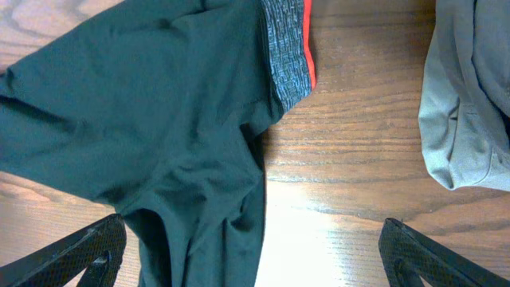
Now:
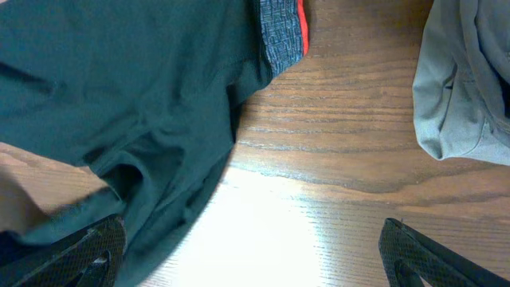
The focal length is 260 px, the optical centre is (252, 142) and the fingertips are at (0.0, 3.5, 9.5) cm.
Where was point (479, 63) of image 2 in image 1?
[479, 98]
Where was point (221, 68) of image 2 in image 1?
[235, 106]
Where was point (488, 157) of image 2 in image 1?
[500, 185]
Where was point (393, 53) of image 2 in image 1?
[397, 87]
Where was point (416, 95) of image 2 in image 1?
[422, 126]
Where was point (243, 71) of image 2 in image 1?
[255, 110]
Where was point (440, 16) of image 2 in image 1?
[438, 54]
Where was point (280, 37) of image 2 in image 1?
[289, 76]
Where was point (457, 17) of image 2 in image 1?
[454, 56]
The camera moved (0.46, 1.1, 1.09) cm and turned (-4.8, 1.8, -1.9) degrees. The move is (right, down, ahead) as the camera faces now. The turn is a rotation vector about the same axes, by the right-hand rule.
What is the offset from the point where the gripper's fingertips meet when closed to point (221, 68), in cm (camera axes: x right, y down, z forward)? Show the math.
Same point in image 1: (235, 106)
Lens distortion: small
With the camera's turn undone = (235, 106) rotated by (4.8, -1.8, 1.9) degrees = (228, 83)
Parallax in y = 83 - 68 = 15 px
Pixels from centre = 83 - 142 = -59 px
Depth = (focal length * move down - pixels from centre * move ahead) / parallax = (260 * 1.1 - (-59) * 1.09) / 15 = (286 - (-64.31)) / 15 = 350.31 / 15 = 23.4 cm
Right of the camera = (x - centre x) * depth / focal length = (221 - 252) * 23.4 / 260 = -2.8 cm
Down from the camera = (y - centre y) * depth / focal length = (68 - 142) * 23.4 / 260 = -6.7 cm
Offset = (right, down, depth) - fingertips = (-2.8, -6.7, 23.4) - (0.0, 3.5, 9.5) = (-2.8, -10.2, 13.9) cm
Between the fingers? no
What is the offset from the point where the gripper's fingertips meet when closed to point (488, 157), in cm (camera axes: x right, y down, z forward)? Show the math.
Same point in image 1: (500, 185)
Lens distortion: small
With the camera's turn undone = (500, 185) rotated by (4.8, -1.8, 1.9) degrees = (481, 170)
Parallax in y = 170 - 157 = 13 px
Pixels from centre = 170 - 142 = 28 px
Depth = (focal length * move down - pixels from centre * move ahead) / parallax = (260 * 1.1 - 28 * 1.09) / 13 = (286 - 30.52) / 13 = 255.48 / 13 = 19.7 cm
Right of the camera: about 18.2 cm
Down from the camera: about 1.2 cm
Offset = (right, down, depth) - fingertips = (18.2, 1.2, 19.7) - (0.0, 3.5, 9.5) = (18.2, -2.3, 10.2) cm
Between the fingers? no
